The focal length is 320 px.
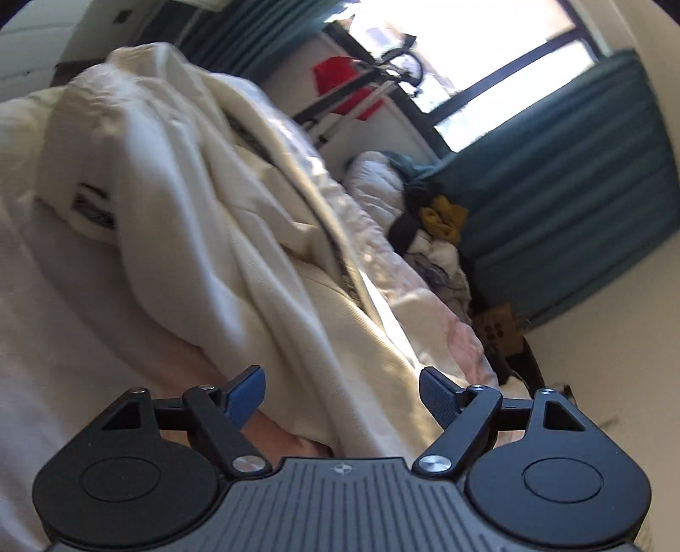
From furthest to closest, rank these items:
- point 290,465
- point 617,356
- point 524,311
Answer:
point 524,311 → point 617,356 → point 290,465

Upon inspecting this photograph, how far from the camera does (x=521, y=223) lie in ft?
5.450

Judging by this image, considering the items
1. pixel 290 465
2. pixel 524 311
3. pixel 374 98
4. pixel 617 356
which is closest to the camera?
pixel 290 465

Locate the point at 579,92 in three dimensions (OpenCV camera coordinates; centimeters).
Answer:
(128.7, -113.6, 111.9)

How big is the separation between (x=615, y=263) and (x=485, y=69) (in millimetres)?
1575

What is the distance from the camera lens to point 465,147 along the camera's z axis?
4.517 feet

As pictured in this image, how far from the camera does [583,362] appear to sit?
1.587 meters

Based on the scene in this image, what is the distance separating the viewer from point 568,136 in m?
1.296

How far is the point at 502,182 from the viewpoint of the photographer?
1.520 m

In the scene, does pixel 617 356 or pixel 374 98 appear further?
pixel 617 356

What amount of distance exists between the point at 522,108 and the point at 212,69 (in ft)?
5.475

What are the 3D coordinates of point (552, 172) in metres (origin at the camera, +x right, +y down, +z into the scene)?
(1.173, -0.713, 1.442)

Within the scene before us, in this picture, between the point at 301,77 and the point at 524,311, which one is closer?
the point at 301,77

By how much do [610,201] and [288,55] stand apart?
2.113 metres

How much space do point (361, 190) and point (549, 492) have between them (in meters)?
1.243

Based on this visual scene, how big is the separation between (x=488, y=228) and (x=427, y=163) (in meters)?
0.520

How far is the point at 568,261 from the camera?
1742 mm

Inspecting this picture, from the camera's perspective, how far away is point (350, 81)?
0.816m

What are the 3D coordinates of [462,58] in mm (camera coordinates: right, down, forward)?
(674, -1386, 1374)

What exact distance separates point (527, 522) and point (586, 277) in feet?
7.877

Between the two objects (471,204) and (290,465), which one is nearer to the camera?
(290,465)

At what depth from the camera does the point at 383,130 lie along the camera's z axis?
5.094ft

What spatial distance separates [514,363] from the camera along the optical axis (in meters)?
1.738
